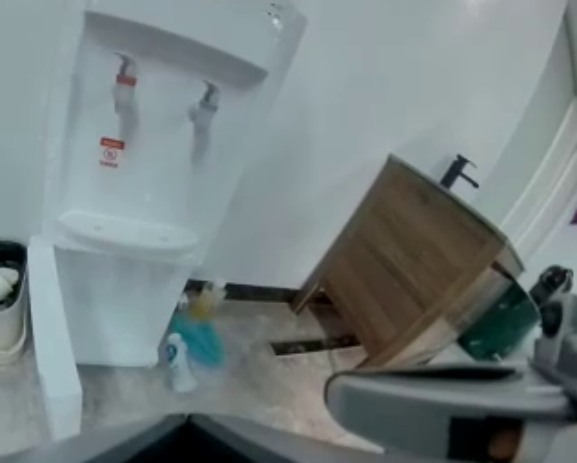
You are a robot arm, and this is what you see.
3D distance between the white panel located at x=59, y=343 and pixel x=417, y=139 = 120 cm.
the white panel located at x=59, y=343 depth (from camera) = 22 cm.
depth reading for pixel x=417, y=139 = 105 cm.
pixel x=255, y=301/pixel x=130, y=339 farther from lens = Pixel x=255, y=301.
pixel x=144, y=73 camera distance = 30 cm.
